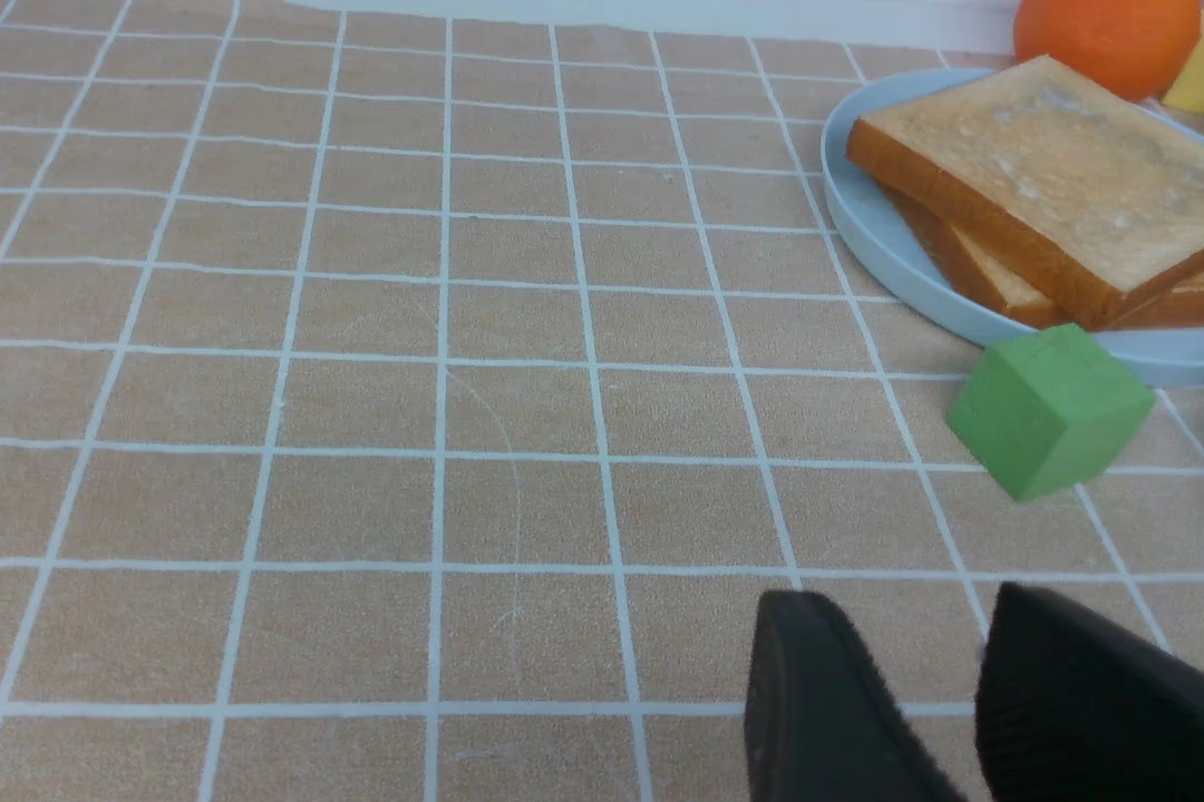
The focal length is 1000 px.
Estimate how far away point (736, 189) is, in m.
0.395
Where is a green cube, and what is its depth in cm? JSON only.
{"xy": [1050, 410], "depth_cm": 27.7}
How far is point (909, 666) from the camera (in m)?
0.252
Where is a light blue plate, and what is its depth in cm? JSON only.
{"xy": [862, 227], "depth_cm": 35.1}
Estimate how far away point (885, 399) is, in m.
0.320
